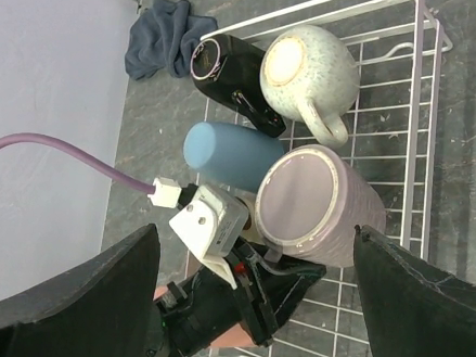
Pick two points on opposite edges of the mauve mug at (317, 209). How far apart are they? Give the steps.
True span ≈ 9.2 cm
Edges: (281, 250), (353, 170)
Span in pixels = √((353 − 281)² + (250 − 170)²) = 108 px
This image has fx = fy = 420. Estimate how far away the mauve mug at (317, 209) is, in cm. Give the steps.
Depth = focal length × true span / span in pixels = 420 × 9.2 / 108 = 35.8 cm
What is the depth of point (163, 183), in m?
0.314
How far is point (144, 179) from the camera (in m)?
0.789
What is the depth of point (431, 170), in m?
0.391
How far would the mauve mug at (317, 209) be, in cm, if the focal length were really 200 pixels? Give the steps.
Depth = focal length × true span / span in pixels = 200 × 9.2 / 108 = 17.0 cm
